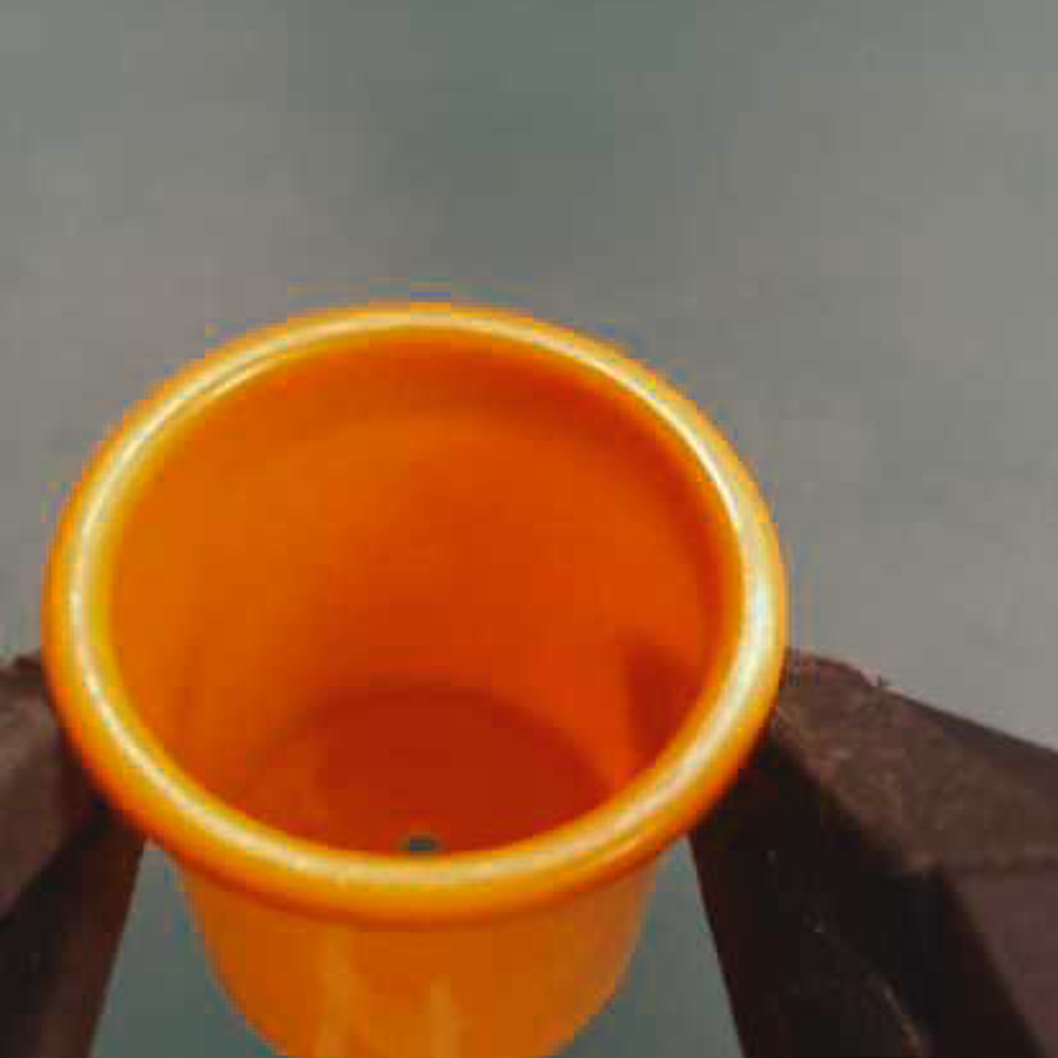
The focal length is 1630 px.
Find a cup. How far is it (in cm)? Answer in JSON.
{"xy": [416, 657], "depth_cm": 16.2}
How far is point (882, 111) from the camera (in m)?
0.369
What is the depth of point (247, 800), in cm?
16.2
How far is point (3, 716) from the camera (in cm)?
11.5
